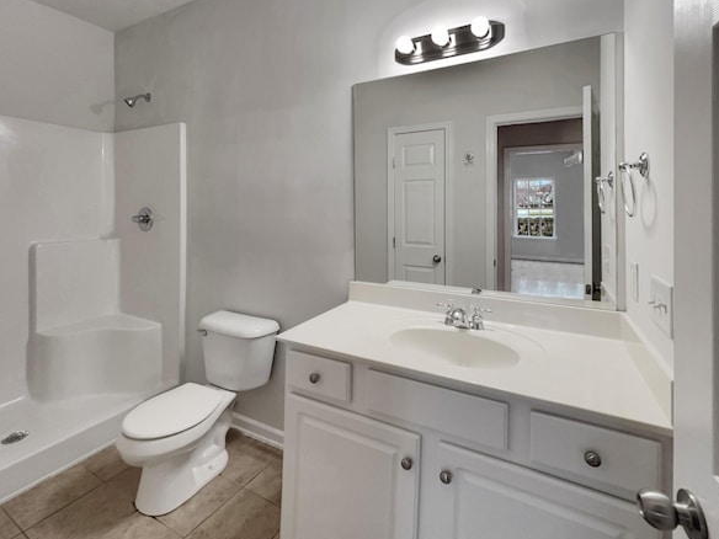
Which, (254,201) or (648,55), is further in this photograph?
(254,201)

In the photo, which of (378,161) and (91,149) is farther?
(91,149)

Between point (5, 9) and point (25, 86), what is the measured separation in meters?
0.39

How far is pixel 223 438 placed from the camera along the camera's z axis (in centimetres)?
190

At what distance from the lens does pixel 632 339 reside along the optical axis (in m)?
1.10

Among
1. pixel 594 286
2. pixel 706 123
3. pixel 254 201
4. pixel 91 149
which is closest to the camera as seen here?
pixel 706 123

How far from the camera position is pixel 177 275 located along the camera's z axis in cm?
222

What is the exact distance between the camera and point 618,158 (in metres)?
1.20

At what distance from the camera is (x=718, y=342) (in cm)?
42

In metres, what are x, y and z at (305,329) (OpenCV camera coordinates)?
(-0.19, 0.21, 1.33)

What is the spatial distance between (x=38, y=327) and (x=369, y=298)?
1979mm

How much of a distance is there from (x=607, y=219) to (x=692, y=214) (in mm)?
892

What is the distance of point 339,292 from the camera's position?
1.78 metres

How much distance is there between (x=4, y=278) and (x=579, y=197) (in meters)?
2.84

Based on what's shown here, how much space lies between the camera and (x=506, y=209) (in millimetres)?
1434

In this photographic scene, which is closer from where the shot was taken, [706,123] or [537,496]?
[706,123]

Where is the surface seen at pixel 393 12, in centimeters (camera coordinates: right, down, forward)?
(14, -107, 157)

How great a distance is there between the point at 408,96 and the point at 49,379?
2.47 meters

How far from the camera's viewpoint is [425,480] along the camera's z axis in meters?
1.02

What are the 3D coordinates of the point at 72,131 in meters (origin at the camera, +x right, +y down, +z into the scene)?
(-1.78, -0.86, 2.29)

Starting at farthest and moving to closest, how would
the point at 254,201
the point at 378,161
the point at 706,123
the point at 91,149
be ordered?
1. the point at 91,149
2. the point at 254,201
3. the point at 378,161
4. the point at 706,123

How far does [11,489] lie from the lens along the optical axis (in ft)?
5.29

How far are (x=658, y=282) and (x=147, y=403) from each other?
191 cm
